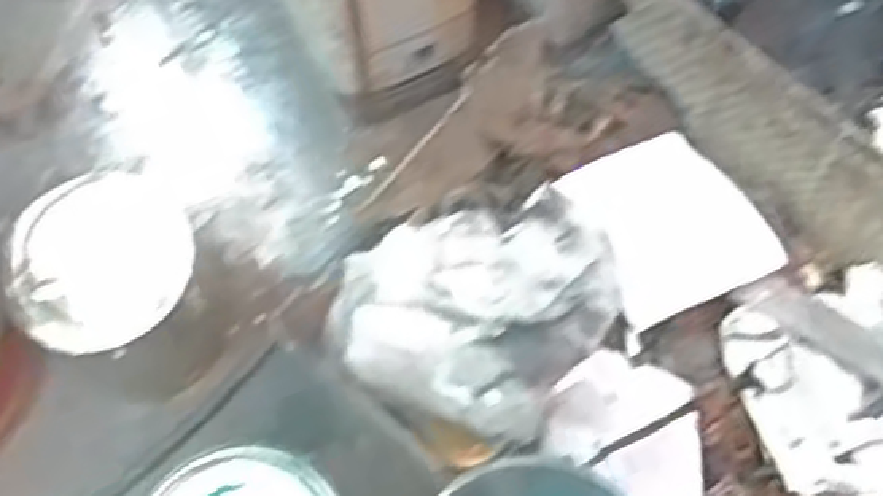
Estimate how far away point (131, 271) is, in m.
0.61
